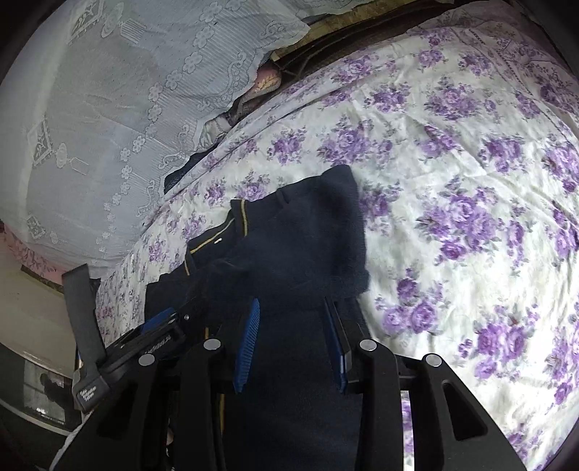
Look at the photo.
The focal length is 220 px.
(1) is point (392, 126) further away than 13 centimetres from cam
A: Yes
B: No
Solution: A
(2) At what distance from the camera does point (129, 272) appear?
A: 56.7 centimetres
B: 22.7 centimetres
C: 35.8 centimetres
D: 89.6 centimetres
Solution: A
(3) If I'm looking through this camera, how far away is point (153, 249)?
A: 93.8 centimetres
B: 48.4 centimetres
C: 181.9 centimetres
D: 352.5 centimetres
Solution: B
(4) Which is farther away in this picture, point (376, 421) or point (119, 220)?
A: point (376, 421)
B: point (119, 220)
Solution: B
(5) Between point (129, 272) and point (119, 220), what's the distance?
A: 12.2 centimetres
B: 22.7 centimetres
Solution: B
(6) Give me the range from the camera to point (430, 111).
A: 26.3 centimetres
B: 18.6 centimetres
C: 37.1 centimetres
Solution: B
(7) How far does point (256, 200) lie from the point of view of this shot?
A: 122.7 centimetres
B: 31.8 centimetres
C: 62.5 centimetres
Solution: B
